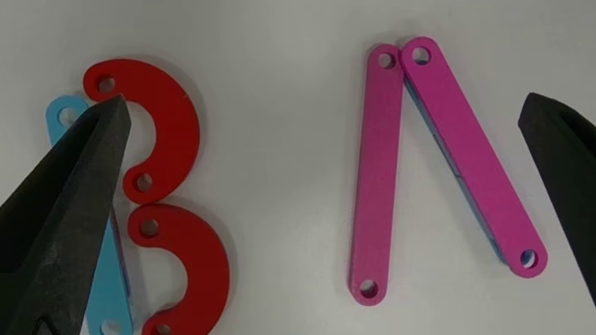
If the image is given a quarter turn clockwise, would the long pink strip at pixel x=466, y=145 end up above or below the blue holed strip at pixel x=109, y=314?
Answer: below
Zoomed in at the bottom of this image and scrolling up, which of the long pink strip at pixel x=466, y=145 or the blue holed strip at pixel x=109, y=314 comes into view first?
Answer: the blue holed strip
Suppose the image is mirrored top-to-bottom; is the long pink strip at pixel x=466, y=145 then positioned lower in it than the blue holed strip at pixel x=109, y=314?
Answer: yes
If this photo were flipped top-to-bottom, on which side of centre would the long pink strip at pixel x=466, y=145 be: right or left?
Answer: right
